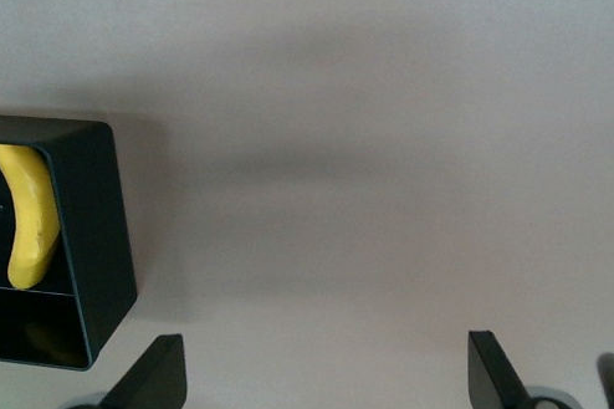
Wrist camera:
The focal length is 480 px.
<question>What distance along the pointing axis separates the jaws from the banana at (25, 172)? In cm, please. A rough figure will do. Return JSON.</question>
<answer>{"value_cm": 31}</answer>
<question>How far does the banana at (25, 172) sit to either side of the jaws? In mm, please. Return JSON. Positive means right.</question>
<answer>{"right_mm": -315}</answer>
